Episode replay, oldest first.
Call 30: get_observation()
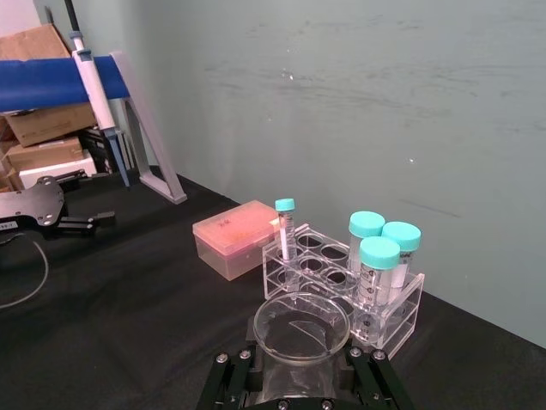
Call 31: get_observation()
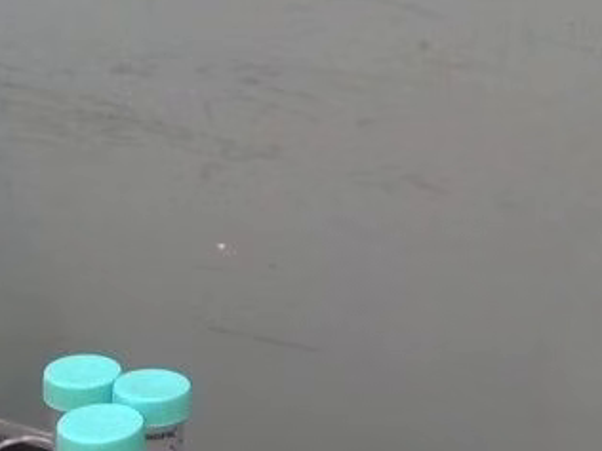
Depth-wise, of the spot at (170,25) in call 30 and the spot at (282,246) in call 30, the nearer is the spot at (282,246) in call 30.
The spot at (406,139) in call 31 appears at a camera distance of 64.4 centimetres.
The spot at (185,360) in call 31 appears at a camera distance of 79.2 centimetres.
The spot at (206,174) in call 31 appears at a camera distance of 72.7 centimetres.
